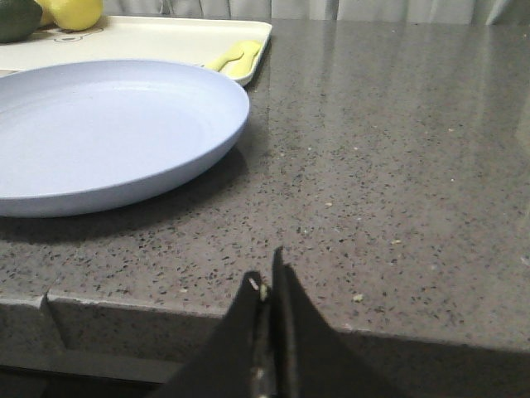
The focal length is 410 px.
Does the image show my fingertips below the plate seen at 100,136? Yes.
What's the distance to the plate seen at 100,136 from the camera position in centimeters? 31.6 centimeters.
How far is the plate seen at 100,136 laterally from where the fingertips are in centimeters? Left by 12.9 centimeters.
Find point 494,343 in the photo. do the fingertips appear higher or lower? Higher.
